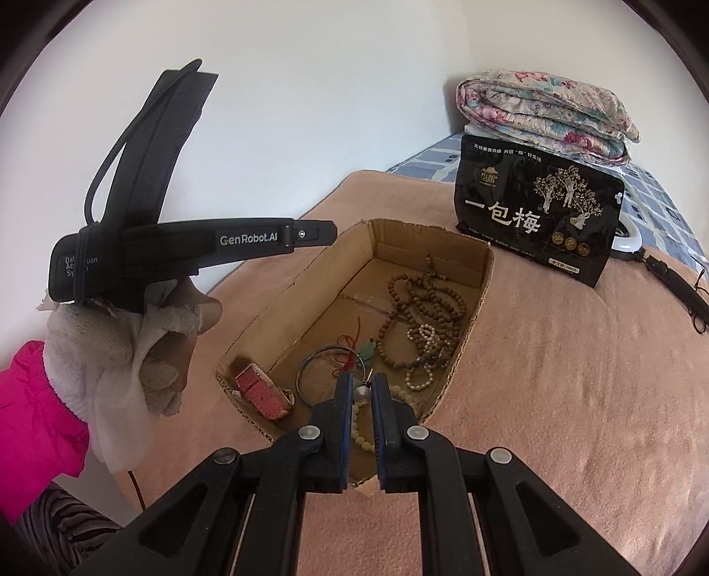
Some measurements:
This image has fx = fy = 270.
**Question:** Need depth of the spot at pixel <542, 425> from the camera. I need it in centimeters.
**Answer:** 18.1 cm

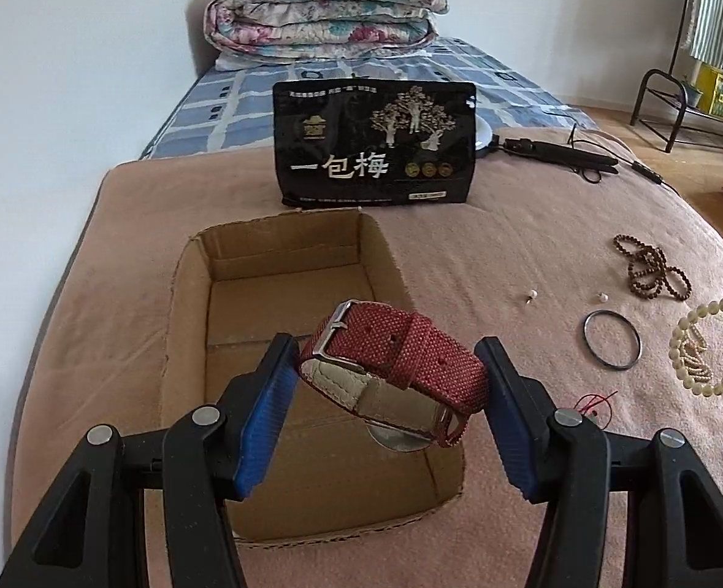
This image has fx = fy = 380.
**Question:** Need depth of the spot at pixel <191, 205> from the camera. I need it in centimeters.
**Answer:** 45.3 cm

